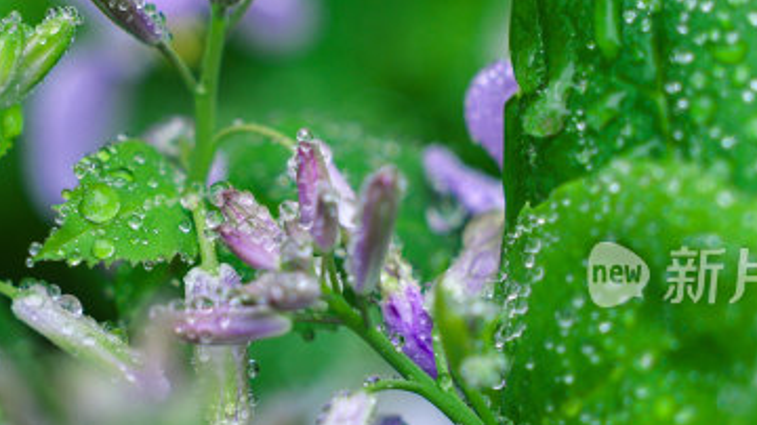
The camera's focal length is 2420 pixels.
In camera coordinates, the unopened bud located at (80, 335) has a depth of 14.2 cm.
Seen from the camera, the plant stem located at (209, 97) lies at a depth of 15.5 cm.
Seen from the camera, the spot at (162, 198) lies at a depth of 15.0 cm.
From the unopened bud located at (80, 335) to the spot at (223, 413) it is 1.0 cm.
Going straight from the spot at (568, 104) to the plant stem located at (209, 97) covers 2.4 cm.
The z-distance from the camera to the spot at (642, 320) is 13.4 cm.
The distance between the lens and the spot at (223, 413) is 14.3 cm.
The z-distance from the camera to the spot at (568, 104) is 14.6 cm.
